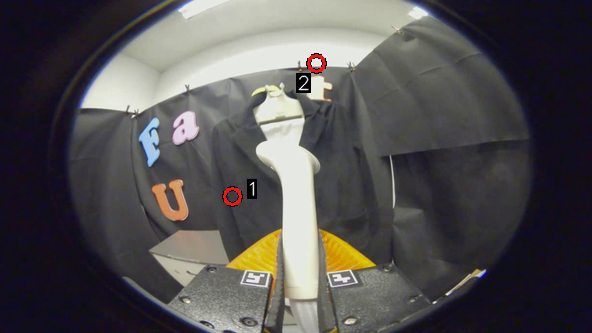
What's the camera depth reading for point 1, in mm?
about 361mm

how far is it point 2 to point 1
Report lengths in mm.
about 1158mm

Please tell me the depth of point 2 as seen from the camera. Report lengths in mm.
about 914mm

